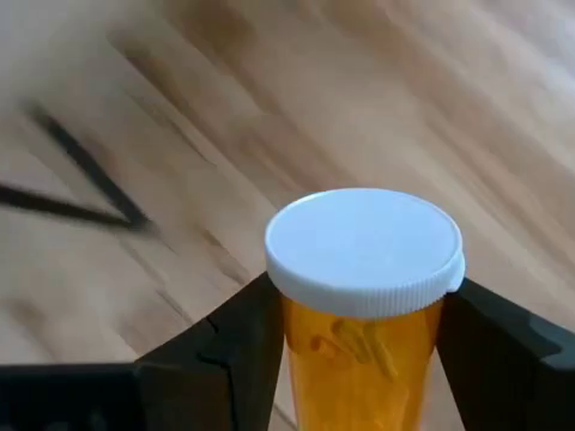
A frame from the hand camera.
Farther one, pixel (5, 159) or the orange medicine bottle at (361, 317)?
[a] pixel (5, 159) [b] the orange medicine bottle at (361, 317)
a
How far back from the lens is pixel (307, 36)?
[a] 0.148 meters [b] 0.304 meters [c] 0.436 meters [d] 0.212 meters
b
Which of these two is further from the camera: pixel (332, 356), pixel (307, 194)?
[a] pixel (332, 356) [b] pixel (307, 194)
b
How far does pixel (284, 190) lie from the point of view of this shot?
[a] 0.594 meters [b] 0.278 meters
b
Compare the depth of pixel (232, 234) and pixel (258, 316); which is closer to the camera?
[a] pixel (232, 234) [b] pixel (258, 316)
b
